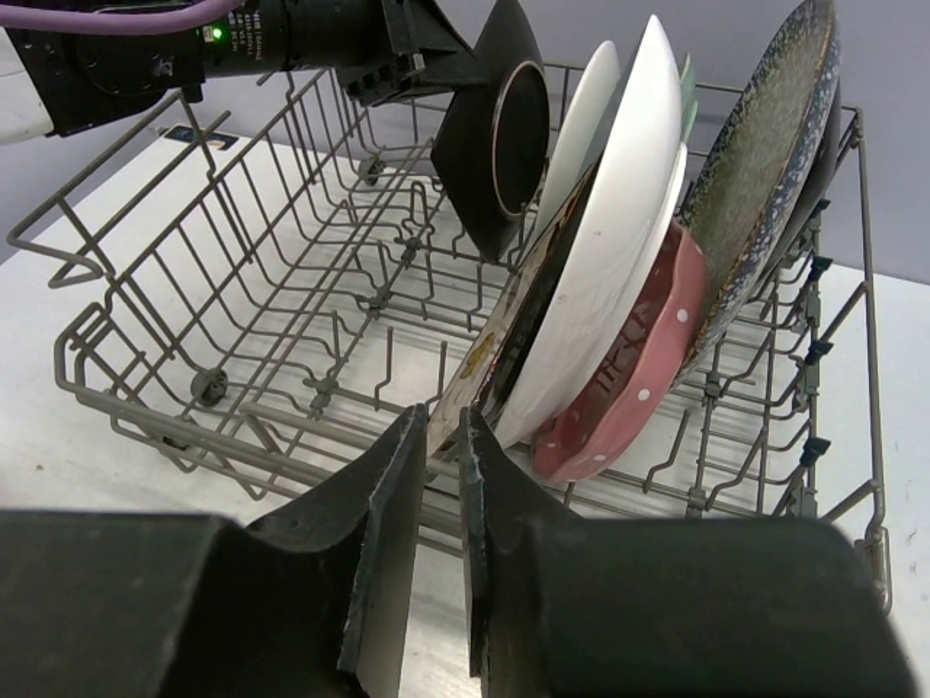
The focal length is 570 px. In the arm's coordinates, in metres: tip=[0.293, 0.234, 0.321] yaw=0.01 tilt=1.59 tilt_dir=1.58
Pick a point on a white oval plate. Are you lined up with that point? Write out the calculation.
White oval plate: pixel (621, 233)
Going straight down, the gripper lands at: (483, 669)
Error right in the image ≈ 0.063 m
Error up in the image ≈ 0.088 m
Image right, in the arm's axes = (cos(yaw), sin(yaw)) = (cos(0.01), sin(0.01)) = (1.000, 0.010)
Image up, in the arm's axes = (-sin(yaw), cos(yaw)) = (-0.010, 1.000)
Move = error right × image right + error up × image up = 0.063 × (1.000, 0.010) + 0.088 × (-0.010, 1.000) = (0.062, 0.089) m
Target = tip + move = (0.293, 0.234) + (0.062, 0.089) = (0.355, 0.323) m
Length of the move = √(0.062² + 0.089²) = 0.108 m
Lined up (within 0.02 m)? 0.108 ≥ 0.02, so no
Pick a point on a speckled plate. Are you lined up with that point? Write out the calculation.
Speckled plate: pixel (750, 141)
Going straight down, the gripper lands at: (483, 669)
Error right in the image ≈ 0.206 m
Error up in the image ≈ 0.301 m
Image right, in the arm's axes = (cos(yaw), sin(yaw)) = (cos(0.01), sin(0.01)) = (1.000, 0.010)
Image up, in the arm's axes = (-sin(yaw), cos(yaw)) = (-0.010, 1.000)
Move = error right × image right + error up × image up = 0.206 × (1.000, 0.010) + 0.301 × (-0.010, 1.000) = (0.203, 0.303) m
Target = tip + move = (0.293, 0.234) + (0.203, 0.303) = (0.496, 0.537) m
Length of the move = √(0.203² + 0.303²) = 0.365 m
Lined up (within 0.02 m)? 0.365 ≥ 0.02, so no
